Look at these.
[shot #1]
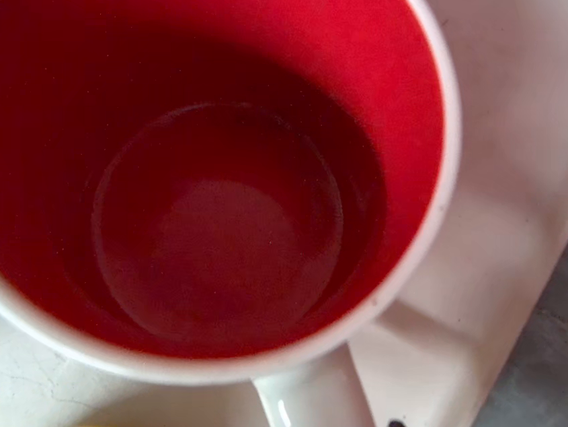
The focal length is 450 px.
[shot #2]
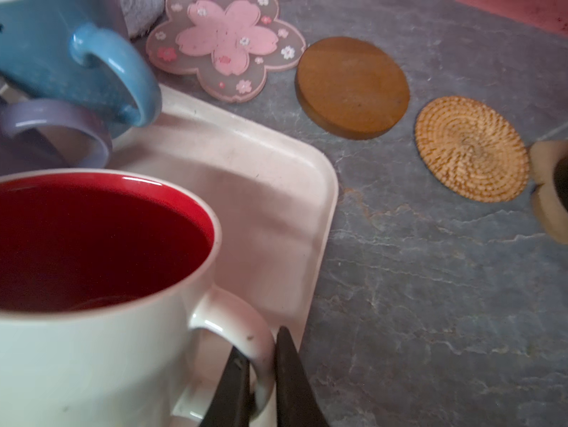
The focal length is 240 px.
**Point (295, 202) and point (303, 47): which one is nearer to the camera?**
Point (295, 202)

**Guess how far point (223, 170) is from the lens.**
189 mm

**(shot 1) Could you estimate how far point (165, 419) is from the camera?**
170 mm

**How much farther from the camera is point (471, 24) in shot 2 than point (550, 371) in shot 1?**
173 mm

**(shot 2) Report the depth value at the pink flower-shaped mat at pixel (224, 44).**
230 mm

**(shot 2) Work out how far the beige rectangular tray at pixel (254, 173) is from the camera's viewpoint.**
194 mm

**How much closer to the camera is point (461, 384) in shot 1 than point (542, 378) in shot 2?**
48 mm

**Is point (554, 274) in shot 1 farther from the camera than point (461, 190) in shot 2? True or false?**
False

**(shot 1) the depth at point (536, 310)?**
144 mm

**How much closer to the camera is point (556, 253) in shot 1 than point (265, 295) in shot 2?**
35 mm

